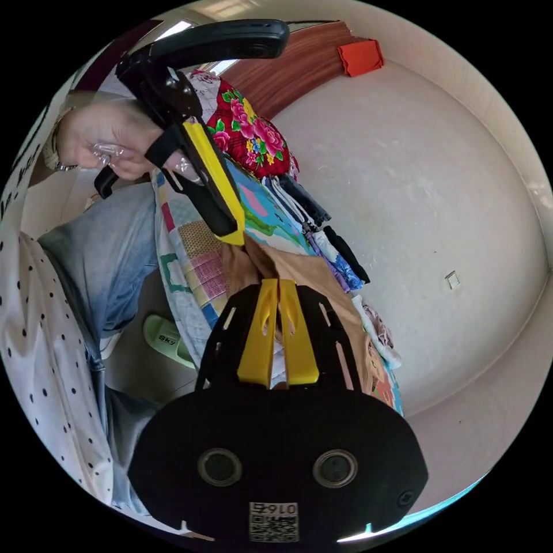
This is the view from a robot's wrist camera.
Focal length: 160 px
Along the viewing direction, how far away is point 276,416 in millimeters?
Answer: About 42 millimeters from the camera.
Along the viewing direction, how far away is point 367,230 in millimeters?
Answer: About 1075 millimeters from the camera.
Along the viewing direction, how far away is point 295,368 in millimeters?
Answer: About 62 millimeters from the camera.
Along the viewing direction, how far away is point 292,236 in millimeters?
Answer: About 692 millimeters from the camera.
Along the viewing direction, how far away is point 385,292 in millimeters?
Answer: About 1080 millimeters from the camera.
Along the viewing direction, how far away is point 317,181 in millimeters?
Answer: About 1169 millimeters from the camera.
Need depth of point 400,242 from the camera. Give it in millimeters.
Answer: Its depth is about 978 millimeters.
